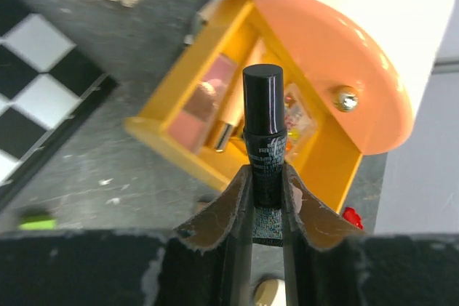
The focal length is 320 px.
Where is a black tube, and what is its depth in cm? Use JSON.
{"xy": [265, 133], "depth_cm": 12.5}
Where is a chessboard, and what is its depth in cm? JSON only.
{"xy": [33, 87], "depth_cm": 26.4}
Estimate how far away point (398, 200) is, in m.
0.741
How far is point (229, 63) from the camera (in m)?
0.313
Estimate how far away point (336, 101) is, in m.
0.273
